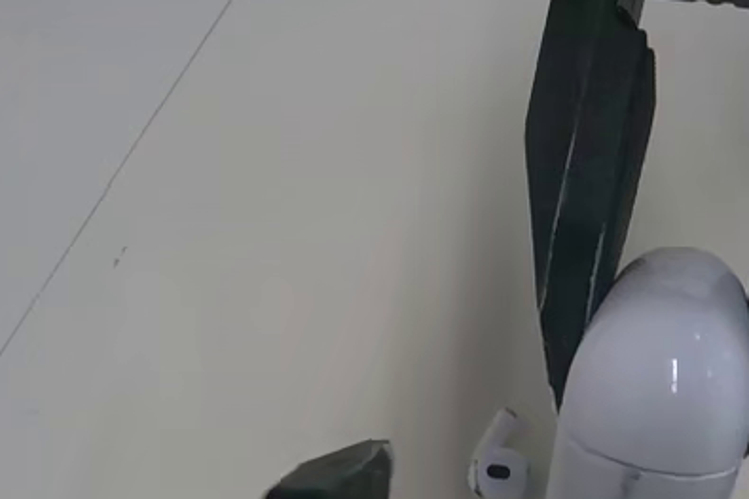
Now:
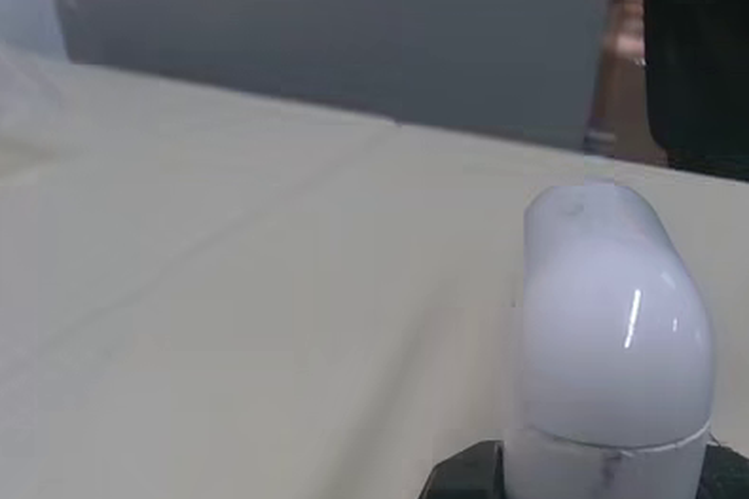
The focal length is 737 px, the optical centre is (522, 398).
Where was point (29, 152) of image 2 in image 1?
out of view
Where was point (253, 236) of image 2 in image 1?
[232, 92]
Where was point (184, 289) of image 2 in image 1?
[187, 179]
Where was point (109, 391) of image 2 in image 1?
[159, 320]
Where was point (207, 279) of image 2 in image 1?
[205, 161]
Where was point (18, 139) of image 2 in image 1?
out of view
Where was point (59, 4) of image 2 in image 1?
out of view
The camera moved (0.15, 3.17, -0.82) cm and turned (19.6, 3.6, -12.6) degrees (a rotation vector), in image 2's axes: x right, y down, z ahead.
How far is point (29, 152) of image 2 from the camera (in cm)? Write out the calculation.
Same point in image 1: out of view, so can't triangulate
Estimated depth ≈ 42.4 cm
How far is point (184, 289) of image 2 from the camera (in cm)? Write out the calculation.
Same point in image 1: (187, 179)
Lens distortion: small
Corrected for the turn = (187, 179) rotated by (-19.6, -3.6, 12.6) degrees = (178, 363)
Disparity in y = 363 − 289 = 74 px
Pixels from centre = 363 − 398 = -35 px
Depth = (focal length × move down − pixels from centre × move ahead) / disparity = (737 × 3.17 − (-35) × (-0.82)) / 74 = (2336.29 − 28.7) / 74 = 2307.59 / 74 = 31.2 cm
